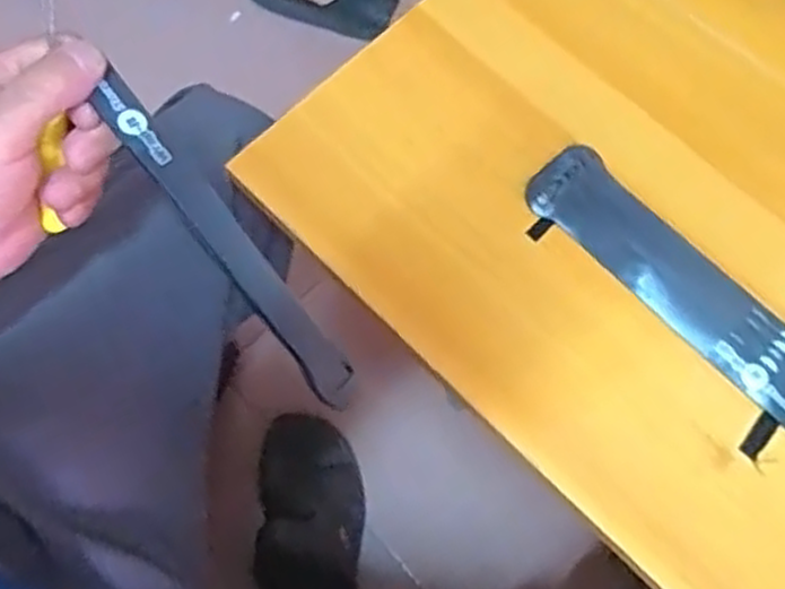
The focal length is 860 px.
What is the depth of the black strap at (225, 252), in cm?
39.1
